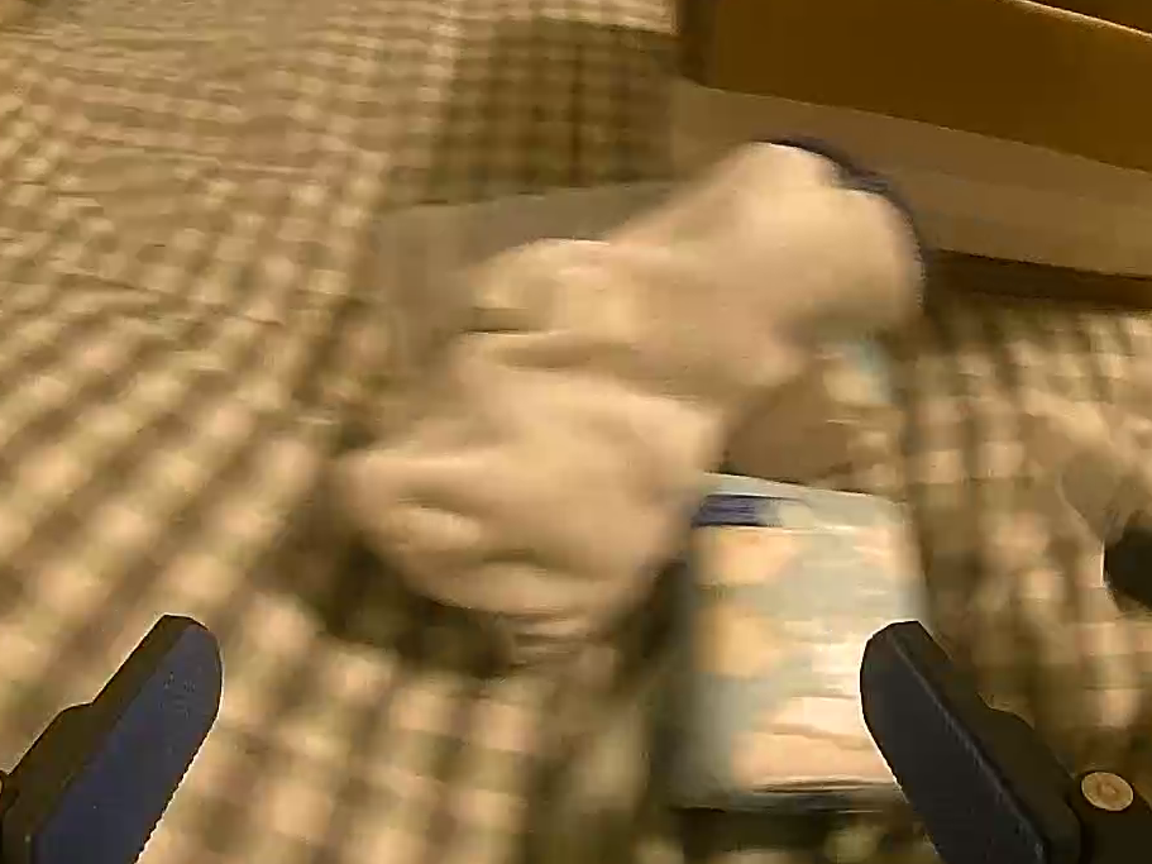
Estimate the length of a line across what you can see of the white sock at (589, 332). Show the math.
Physical size ~ 6.1 cm
Opposite edges: (508, 253), (720, 459)
Apparent size = sqrt((720 - 508)**2 + (459 - 253)**2) = 296 px
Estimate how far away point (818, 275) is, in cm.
15.2
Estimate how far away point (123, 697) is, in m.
0.079
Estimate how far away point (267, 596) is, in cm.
14.8
